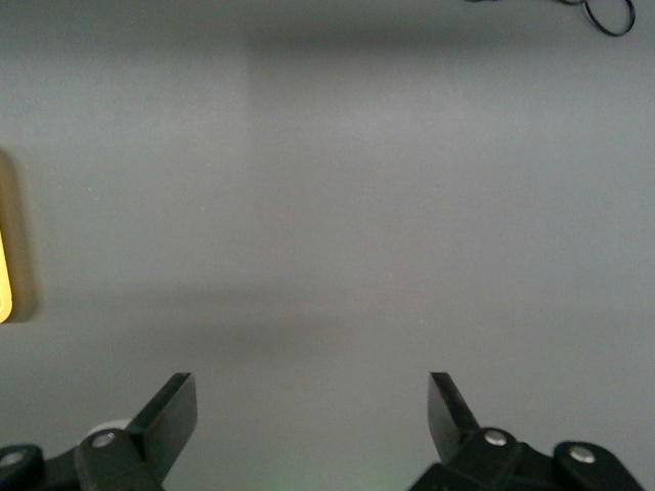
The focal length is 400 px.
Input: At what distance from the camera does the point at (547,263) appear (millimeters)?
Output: 588 mm.
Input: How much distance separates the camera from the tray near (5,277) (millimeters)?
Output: 569 mm.
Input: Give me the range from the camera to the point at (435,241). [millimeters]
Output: 582 mm.
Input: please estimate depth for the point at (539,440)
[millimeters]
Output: 647 mm.
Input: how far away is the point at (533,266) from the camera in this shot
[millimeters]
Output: 589 mm.
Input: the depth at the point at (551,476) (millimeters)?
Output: 97 mm.
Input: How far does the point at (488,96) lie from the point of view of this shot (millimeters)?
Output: 543 mm.
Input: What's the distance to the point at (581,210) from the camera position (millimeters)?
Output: 573 mm.
